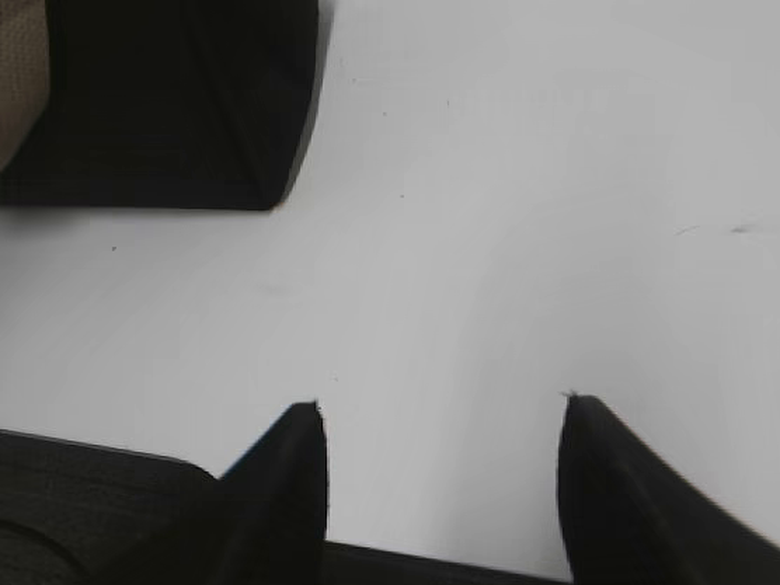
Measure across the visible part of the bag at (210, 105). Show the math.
Actual size: about 14.1 cm
Opposite edges: (30, 105), (317, 105)
Size in the image = 317 - 30 = 287 px
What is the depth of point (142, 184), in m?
0.342
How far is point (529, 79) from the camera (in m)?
0.387
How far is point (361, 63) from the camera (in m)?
0.395
